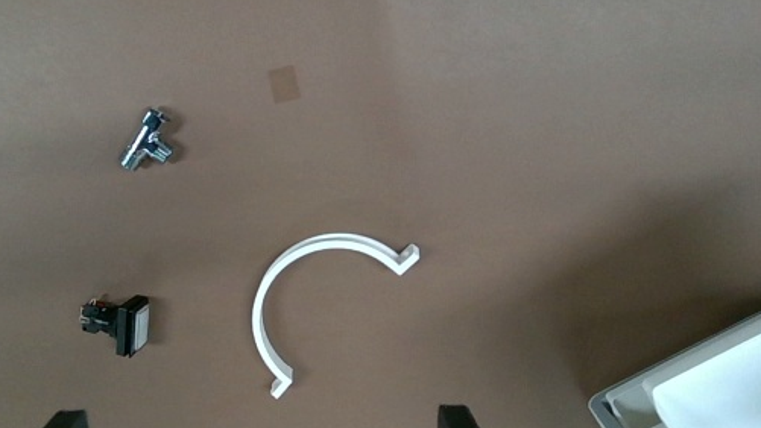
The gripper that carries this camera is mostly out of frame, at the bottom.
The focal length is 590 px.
How close are the fingertips to the white curved plastic strip at [337, 242], distance-wise?
38.0 cm

How close are the fingertips to the small metal fitting at [145, 144], distance-wise?
39.7 cm

